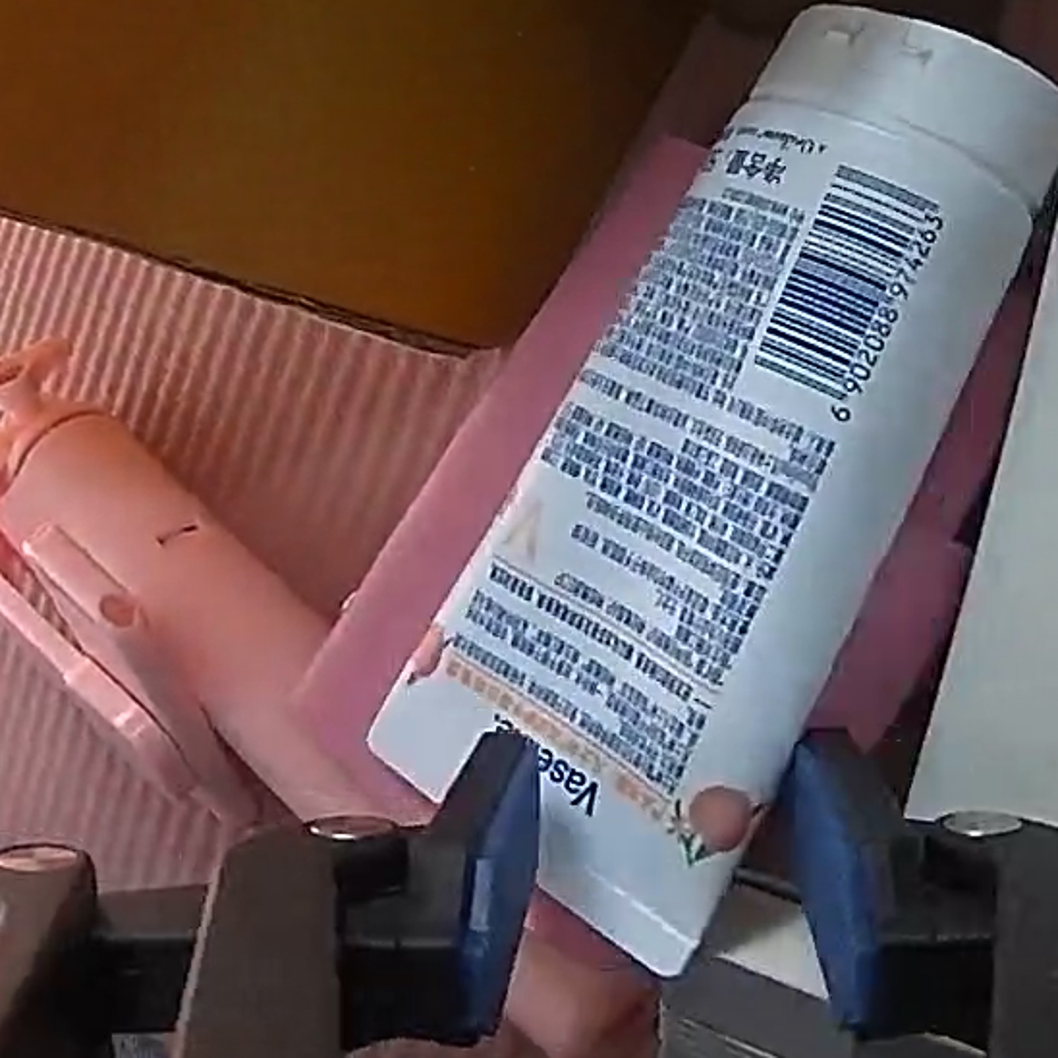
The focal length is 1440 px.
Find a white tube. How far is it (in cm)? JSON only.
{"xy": [657, 603], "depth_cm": 16.2}
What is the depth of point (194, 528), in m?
0.257
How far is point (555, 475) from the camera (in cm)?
17.3
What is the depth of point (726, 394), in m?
0.166
